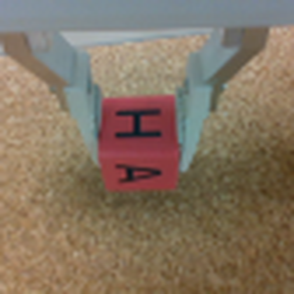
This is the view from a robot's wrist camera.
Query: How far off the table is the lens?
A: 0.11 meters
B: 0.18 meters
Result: B
